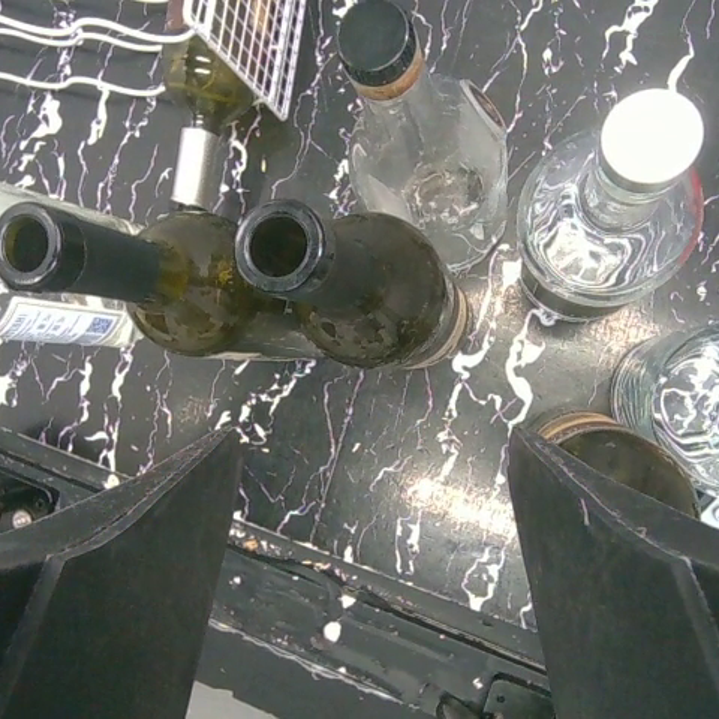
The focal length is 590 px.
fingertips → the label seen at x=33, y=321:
31 centimeters
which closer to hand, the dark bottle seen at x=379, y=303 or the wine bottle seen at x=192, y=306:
the dark bottle
